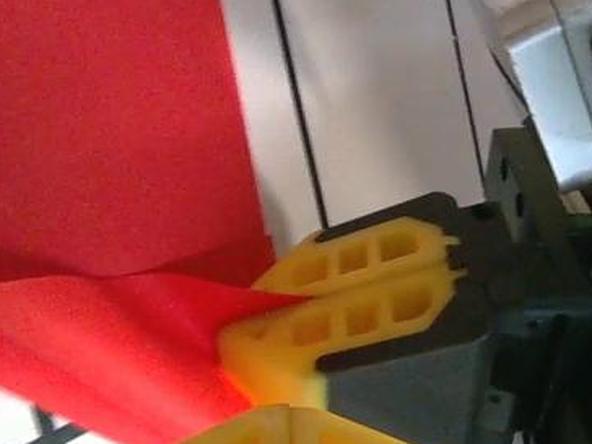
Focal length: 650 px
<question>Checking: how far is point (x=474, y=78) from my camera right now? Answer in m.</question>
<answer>0.275 meters</answer>
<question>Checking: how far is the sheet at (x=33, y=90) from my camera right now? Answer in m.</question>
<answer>0.142 meters</answer>
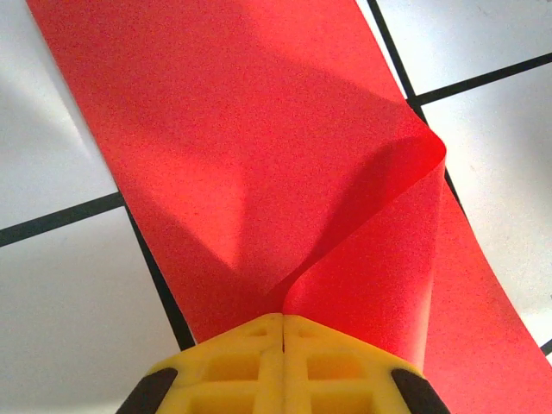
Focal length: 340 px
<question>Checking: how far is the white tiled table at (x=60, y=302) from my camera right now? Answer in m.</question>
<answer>0.082 meters</answer>
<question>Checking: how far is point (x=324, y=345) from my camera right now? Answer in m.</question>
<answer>0.074 meters</answer>
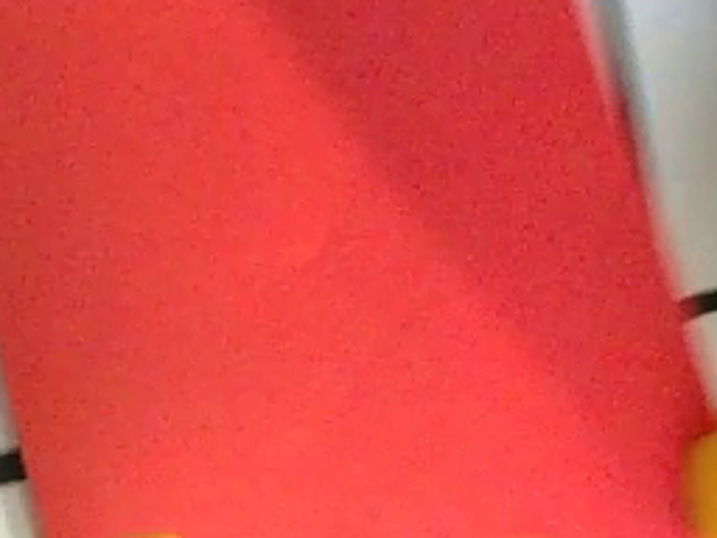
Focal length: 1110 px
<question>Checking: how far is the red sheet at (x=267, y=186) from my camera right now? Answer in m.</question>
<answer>0.150 meters</answer>
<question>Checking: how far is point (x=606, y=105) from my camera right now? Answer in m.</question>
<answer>0.185 meters</answer>
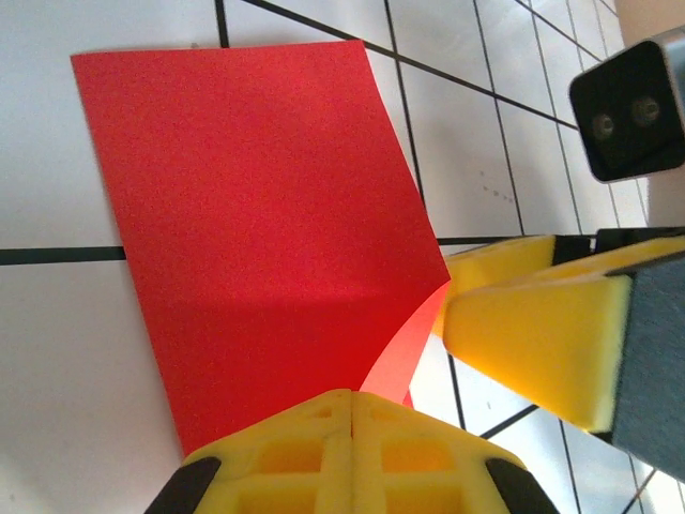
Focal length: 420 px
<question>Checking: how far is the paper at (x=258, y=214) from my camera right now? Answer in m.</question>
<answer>0.137 meters</answer>
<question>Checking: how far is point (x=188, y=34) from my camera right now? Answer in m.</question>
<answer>0.145 meters</answer>
